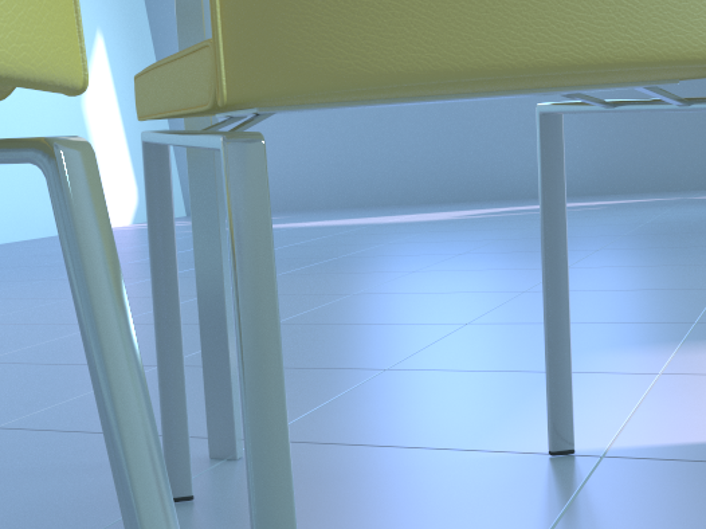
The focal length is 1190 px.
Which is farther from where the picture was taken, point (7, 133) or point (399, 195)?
point (399, 195)

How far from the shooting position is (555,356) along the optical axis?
1128 mm

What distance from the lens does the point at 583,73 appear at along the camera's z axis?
0.71m

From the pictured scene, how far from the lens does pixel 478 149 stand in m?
5.73

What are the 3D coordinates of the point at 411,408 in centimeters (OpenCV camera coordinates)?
(7, 16, 138)

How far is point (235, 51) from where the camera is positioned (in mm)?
636

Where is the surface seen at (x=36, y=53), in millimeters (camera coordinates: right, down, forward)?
(-109, -73, 400)

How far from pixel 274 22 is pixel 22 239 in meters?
4.73

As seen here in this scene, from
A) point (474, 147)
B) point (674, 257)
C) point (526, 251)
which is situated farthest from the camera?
point (474, 147)

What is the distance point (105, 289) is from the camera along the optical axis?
44 centimetres

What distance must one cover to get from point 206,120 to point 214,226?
11 centimetres

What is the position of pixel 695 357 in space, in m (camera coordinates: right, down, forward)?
(0.44, 0.12, 1.59)

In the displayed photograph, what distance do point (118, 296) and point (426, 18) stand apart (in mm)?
279

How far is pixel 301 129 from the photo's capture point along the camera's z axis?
606 cm

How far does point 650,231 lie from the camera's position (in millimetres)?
3486

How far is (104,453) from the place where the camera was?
125cm

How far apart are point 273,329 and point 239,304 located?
23 millimetres

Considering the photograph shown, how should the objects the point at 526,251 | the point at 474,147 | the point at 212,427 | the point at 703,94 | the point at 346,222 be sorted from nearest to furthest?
the point at 212,427, the point at 526,251, the point at 346,222, the point at 703,94, the point at 474,147

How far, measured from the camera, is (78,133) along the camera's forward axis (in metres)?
5.55

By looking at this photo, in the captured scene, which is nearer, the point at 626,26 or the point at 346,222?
the point at 626,26

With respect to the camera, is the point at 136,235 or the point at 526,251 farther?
the point at 136,235

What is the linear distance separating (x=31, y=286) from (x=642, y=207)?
2.42 m

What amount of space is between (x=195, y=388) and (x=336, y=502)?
57cm
